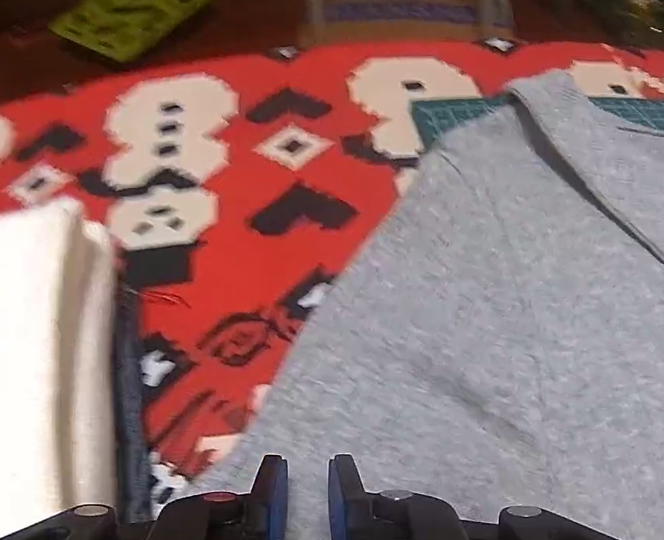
Using depth, how far is the point at (244, 258) from the red patterned blanket at (194, 163)? Give it in cm. Answer in JSON. Answer: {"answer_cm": 6.6}
Is the camera closer to the point at (434, 240) than to the grey polo shirt at (627, 376)? Answer in JSON. Answer: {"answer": false}
which one closer to camera, the red patterned blanket at (194, 163) or the point at (161, 294)? Answer in JSON. Answer: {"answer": "point at (161, 294)"}
